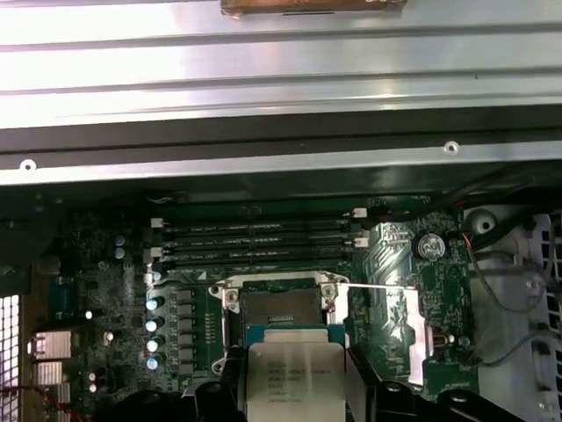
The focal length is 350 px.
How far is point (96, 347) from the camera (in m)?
0.25
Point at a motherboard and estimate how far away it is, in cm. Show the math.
Position in the image: (167, 285)
Opposite edges: (50, 311), (469, 291)
Apparent size = √((469 - 50)² + (311 - 291)²) = 419 px
Actual size ≈ 30.4 cm
Distance = focal length · actual size / apparent size = 350 · 30.4 / 419 = 25.4 cm
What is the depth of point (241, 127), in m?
0.11
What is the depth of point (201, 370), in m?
0.25
